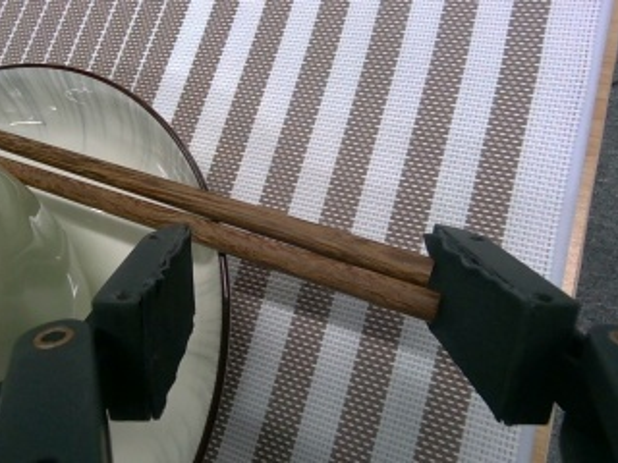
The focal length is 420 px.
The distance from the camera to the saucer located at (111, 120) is 143 mm.
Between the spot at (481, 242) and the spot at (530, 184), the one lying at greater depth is the spot at (530, 184).
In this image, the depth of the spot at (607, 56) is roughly 162 mm.
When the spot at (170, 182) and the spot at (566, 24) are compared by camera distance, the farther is the spot at (566, 24).
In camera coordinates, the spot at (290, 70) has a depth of 160 mm.
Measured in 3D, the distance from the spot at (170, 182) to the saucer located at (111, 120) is 58 mm.
